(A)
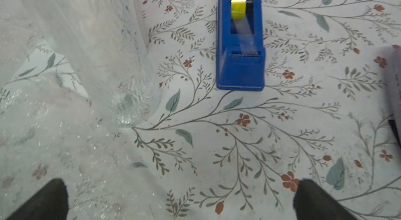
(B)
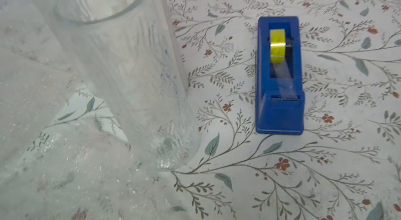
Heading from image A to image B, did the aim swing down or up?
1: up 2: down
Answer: 1
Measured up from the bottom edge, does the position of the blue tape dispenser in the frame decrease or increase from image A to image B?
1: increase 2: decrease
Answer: 2
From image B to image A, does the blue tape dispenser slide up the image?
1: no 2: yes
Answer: 2
